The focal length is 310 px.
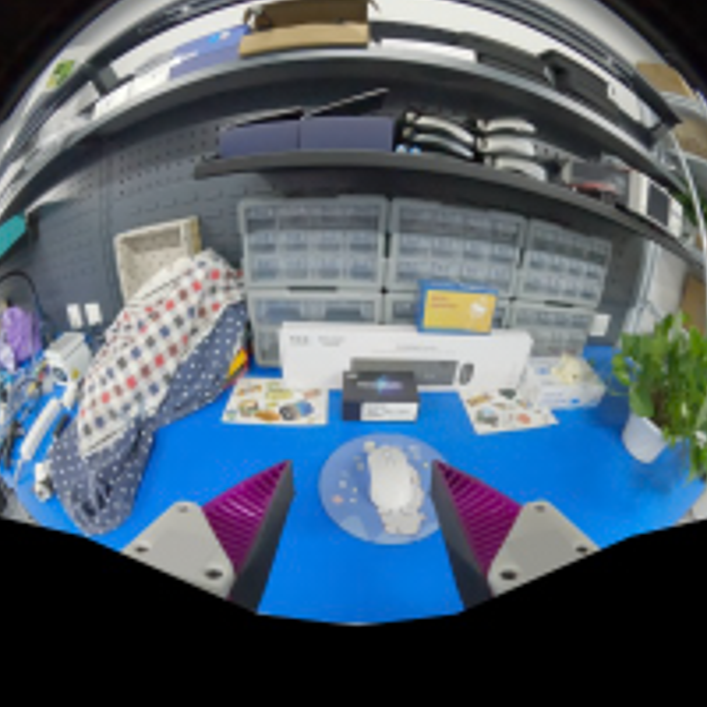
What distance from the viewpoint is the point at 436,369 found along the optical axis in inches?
24.55

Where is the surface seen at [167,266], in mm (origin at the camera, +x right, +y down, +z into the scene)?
(-413, -189, 577)

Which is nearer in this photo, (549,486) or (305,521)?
(305,521)

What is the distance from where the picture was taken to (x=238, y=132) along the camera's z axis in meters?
0.395

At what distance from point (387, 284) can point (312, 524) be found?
17.77 inches

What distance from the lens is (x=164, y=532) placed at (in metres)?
0.076

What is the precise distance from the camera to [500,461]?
1.582 ft

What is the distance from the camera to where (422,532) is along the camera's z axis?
14.73 inches

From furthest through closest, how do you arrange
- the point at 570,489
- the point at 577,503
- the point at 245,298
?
the point at 245,298, the point at 570,489, the point at 577,503

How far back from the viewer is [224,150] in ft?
1.353

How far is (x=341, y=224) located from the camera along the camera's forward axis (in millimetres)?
541

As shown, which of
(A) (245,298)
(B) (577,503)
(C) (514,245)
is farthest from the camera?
(A) (245,298)

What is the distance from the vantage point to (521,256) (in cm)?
55.8

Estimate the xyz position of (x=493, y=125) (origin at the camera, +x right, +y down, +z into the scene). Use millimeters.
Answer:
(250, -407, 395)

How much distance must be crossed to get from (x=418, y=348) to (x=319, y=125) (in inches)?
17.55

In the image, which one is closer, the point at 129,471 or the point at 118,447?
the point at 129,471

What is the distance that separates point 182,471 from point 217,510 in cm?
44.0

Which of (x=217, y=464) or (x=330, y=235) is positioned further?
(x=330, y=235)

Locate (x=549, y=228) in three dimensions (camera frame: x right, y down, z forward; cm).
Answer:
(41.1, -26.1, 51.3)

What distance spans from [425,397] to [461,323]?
0.175 meters

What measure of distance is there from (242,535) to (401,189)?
0.721 metres

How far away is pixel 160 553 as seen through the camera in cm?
6.4

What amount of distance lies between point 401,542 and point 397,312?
1.426ft
